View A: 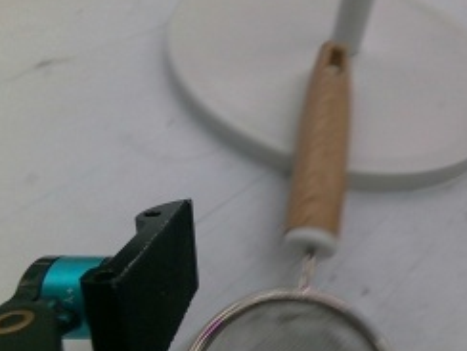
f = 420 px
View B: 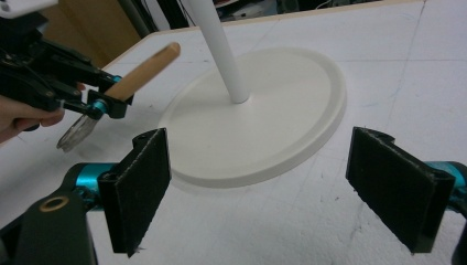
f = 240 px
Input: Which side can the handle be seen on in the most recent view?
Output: Left
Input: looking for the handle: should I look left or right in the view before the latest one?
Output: Right
